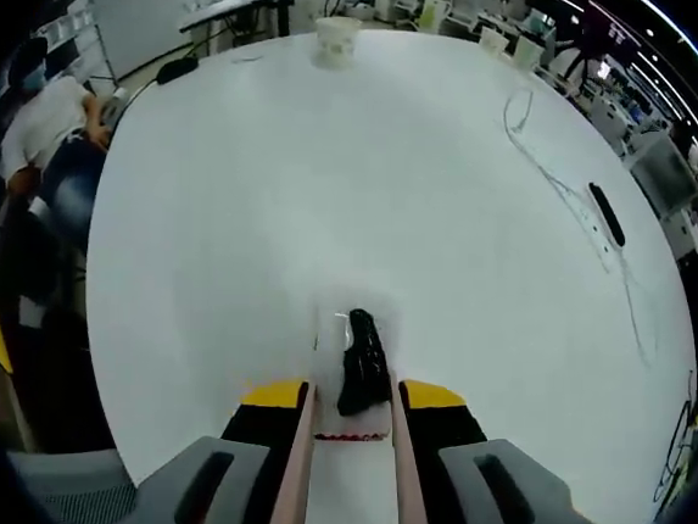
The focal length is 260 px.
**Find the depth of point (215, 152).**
~23.3 cm

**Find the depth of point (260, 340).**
~16.3 cm

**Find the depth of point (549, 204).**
~24.5 cm

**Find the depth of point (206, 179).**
~21.7 cm

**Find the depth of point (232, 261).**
~18.5 cm

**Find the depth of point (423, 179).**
~23.3 cm

